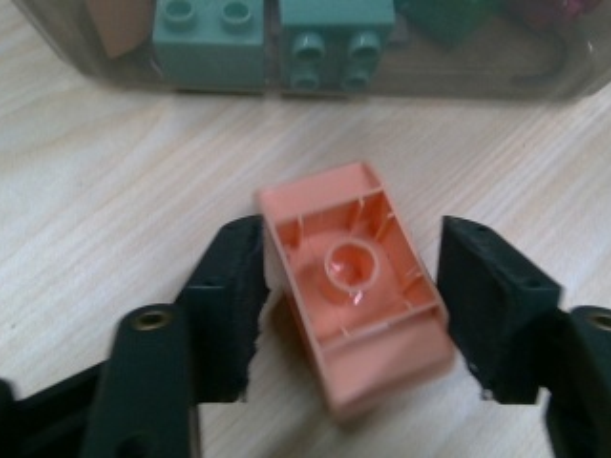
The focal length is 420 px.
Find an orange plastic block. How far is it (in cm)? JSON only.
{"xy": [365, 302], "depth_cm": 9.3}
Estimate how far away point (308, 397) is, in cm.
10.8
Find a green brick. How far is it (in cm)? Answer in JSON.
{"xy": [209, 31], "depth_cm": 11.8}
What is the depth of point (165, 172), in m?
0.130
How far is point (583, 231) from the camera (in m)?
0.132
